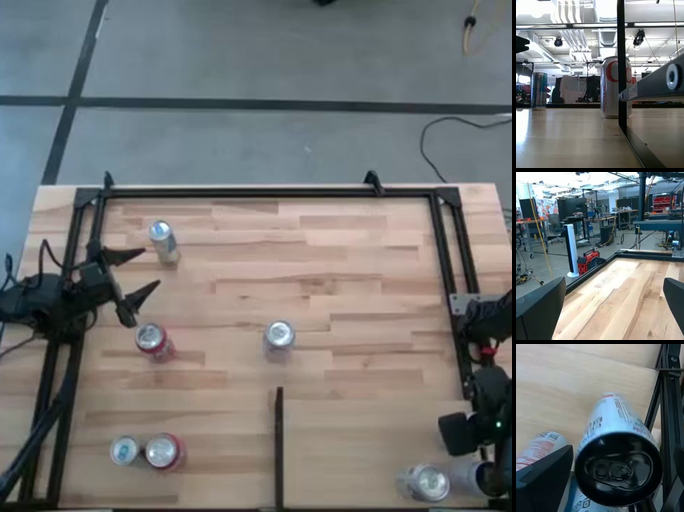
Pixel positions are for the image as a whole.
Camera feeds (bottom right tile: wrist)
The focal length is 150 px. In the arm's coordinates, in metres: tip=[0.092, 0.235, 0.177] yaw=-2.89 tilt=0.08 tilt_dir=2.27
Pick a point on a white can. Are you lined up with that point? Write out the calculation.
White can: pixel (617, 460)
Where the gripper would land: (625, 453)
Error right in the picture: about -0.007 m
Error up in the picture: about 0.004 m
Picture right, in the arm's axes = (cos(yaw), sin(yaw)) = (cos(-2.89), sin(-2.89)) = (-0.969, -0.249)
Picture up, in the arm's axes = (-sin(yaw), cos(yaw)) = (0.249, -0.969)
Move = error right * picture right + error up * picture up = -0.007 * (-0.969, -0.249) + 0.004 * (0.249, -0.969) = (0.008, -0.002) m
Target = tip + move = (0.092, 0.235) + (0.008, -0.002) = (0.100, 0.233) m
Length of the move = sqrt(0.008^2 + (-0.002)^2) = 0.008 m
Lined up (within 0.02 m)? 0.008 < 0.02, so yes
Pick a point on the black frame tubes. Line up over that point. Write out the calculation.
Black frame tubes: pixel (668, 428)
Where the gripper would land: (625, 453)
Error right in the picture: about 0.060 m
Error up in the picture: about -0.013 m (as if seen from straight overhead; perspective puts the point's pixel above the landing spot)
Picture right, in the arm's axes = (cos(yaw), sin(yaw)) = (cos(-2.89), sin(-2.89)) = (-0.969, -0.249)
Picture up, in the arm's axes = (-sin(yaw), cos(yaw)) = (0.249, -0.969)
Move = error right * picture right + error up * picture up = 0.060 * (-0.969, -0.249) + (-0.013) * (0.249, -0.969) = (-0.061, -0.002) m
Target = tip + move = (0.092, 0.235) + (-0.061, -0.002) = (0.031, 0.233) m
Length of the move = sqrt((-0.061)^2 + (-0.002)^2) = 0.061 m
Already lined up (within 0.02 m)? 0.061 >= 0.02, so no
